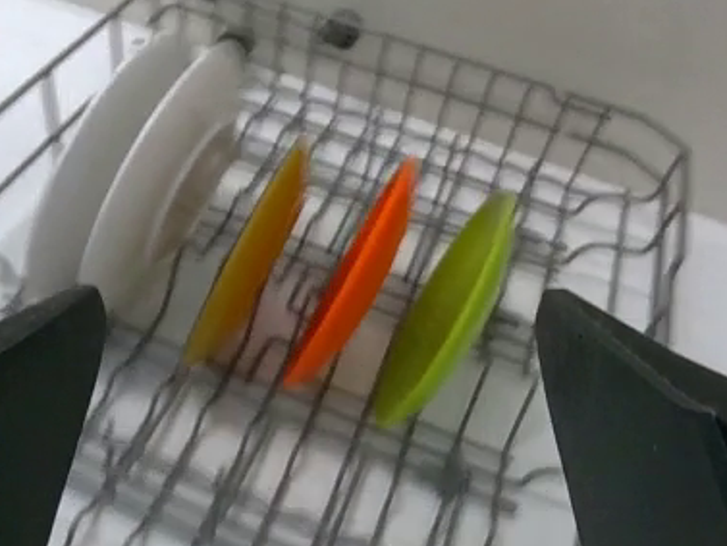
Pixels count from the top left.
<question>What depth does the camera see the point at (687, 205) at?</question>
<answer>Roughly 63.2 cm</answer>
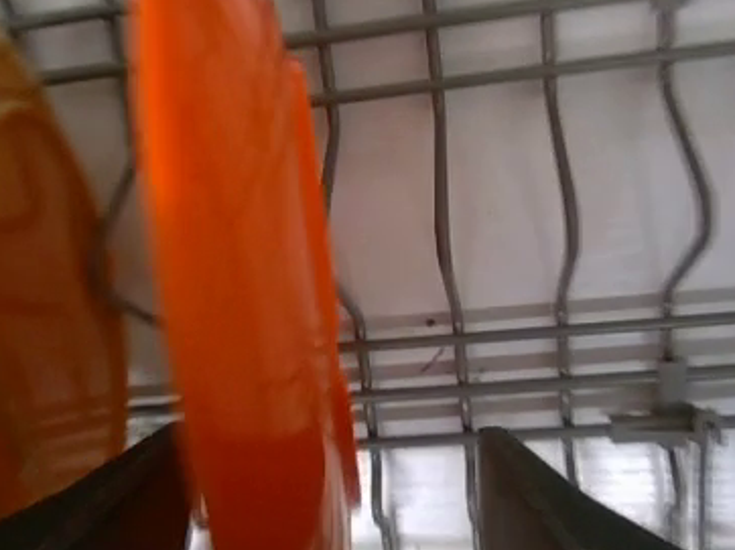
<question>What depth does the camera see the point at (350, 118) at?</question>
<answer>Roughly 22.0 cm</answer>
